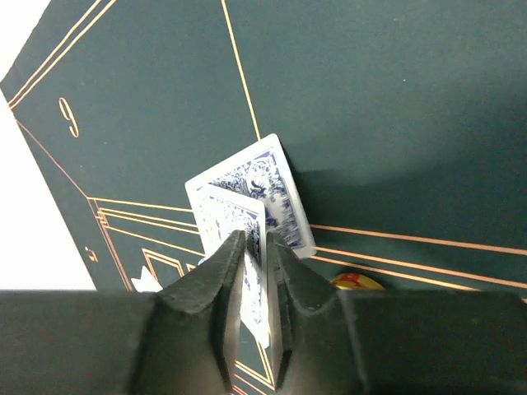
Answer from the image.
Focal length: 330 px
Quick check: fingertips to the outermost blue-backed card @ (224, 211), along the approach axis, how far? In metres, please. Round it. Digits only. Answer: 0.03
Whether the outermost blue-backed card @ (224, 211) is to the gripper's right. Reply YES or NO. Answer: NO
